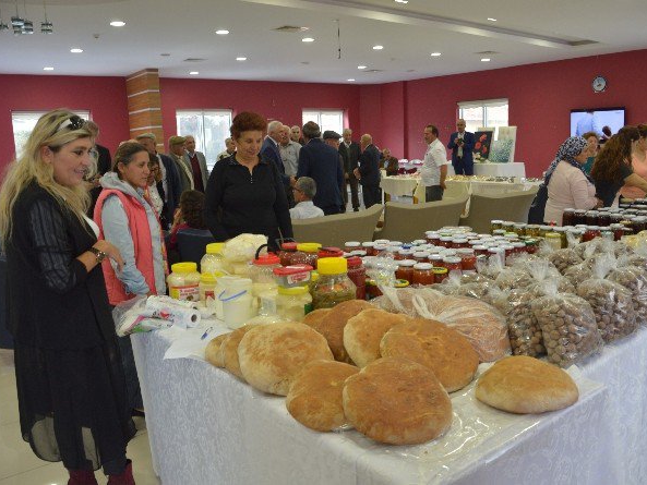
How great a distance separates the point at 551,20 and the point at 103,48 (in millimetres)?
6377

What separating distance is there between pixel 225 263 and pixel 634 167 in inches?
155

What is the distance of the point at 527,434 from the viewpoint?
3.56ft

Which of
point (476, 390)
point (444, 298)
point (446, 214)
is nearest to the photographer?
point (476, 390)

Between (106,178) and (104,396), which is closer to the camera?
(104,396)

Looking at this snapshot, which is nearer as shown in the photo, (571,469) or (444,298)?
(571,469)

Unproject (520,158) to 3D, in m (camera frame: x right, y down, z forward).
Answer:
(4.49, -1.91, 12.85)

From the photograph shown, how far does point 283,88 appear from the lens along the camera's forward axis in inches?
566

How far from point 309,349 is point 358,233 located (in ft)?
10.5

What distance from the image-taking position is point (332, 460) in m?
1.09

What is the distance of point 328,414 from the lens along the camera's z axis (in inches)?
43.6

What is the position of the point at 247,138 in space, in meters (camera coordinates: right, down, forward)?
(-0.41, -0.55, 3.06)

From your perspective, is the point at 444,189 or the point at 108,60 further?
the point at 108,60

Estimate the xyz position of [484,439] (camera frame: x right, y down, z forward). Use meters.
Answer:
(0.30, 0.37, 1.06)

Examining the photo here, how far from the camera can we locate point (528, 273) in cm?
175

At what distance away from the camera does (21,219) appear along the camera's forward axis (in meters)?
1.77

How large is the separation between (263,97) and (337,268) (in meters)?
13.0

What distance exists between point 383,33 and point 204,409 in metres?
7.52

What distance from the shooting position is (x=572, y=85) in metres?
11.7

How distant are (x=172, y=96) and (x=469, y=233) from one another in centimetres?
1159

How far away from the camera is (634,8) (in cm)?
696

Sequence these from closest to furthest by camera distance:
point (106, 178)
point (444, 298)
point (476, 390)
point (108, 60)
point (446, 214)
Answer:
point (476, 390) < point (444, 298) < point (106, 178) < point (446, 214) < point (108, 60)

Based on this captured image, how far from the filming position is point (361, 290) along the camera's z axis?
1776 millimetres
